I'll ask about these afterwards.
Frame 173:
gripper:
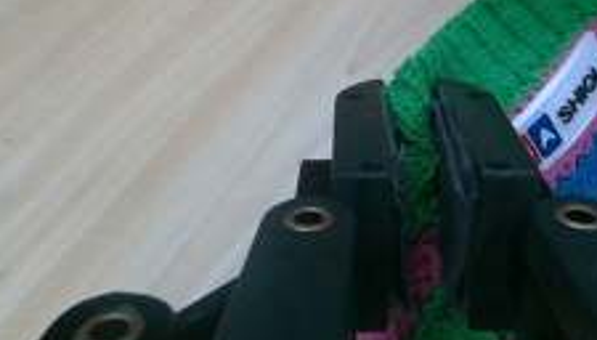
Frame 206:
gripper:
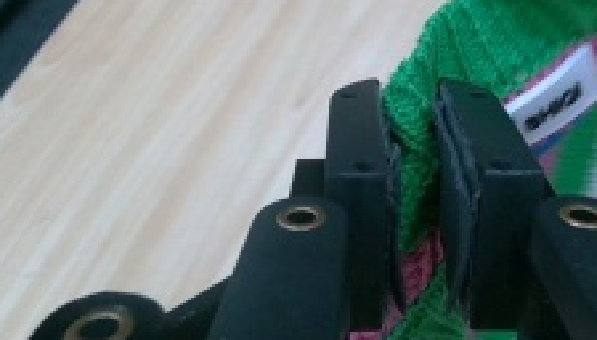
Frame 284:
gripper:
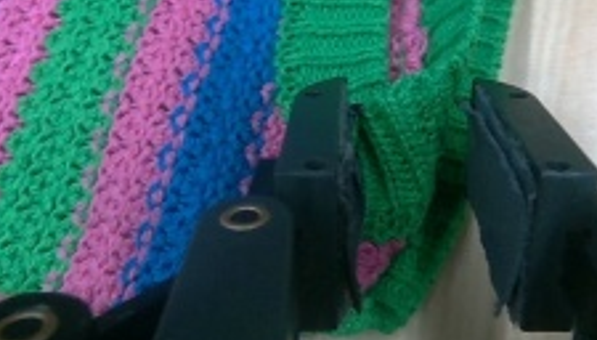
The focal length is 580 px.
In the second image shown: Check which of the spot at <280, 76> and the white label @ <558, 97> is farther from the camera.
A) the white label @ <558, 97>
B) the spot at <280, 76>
B) the spot at <280, 76>
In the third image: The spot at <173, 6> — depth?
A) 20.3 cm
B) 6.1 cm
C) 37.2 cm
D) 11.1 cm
D) 11.1 cm
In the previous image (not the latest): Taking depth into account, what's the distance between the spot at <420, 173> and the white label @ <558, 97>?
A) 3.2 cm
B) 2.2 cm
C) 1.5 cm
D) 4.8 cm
A) 3.2 cm
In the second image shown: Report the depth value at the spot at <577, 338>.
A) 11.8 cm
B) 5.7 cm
B) 5.7 cm
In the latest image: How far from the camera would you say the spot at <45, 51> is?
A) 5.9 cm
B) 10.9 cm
B) 10.9 cm
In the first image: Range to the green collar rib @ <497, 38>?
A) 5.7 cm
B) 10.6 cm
B) 10.6 cm
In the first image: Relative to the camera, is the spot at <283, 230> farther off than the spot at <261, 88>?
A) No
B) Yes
A) No
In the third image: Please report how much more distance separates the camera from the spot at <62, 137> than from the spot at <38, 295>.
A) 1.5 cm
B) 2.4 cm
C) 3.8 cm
C) 3.8 cm
